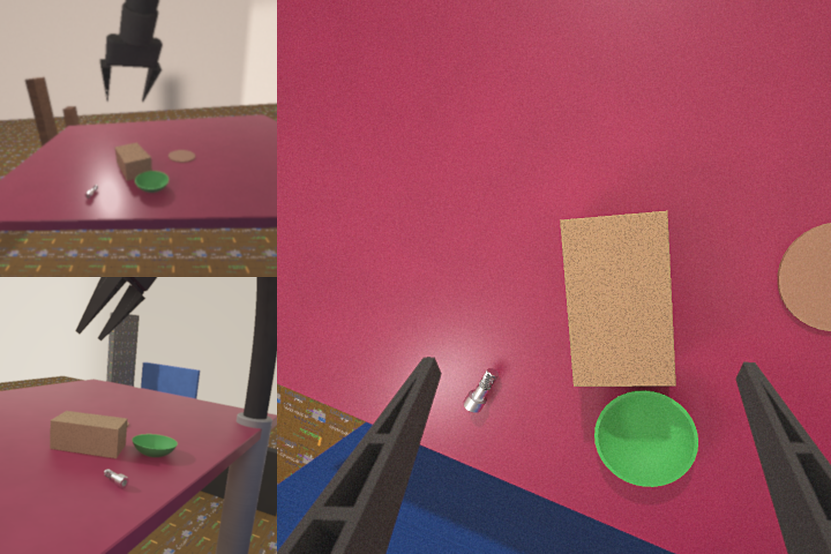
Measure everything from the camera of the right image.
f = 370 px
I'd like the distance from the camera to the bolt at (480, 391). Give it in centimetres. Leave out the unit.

33.8

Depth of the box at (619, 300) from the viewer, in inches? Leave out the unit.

10.2

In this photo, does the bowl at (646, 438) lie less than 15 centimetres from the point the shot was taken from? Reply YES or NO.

NO

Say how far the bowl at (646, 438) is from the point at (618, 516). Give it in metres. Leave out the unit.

0.086

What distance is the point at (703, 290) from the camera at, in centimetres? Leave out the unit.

29.7

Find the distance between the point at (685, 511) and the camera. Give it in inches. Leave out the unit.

12.8

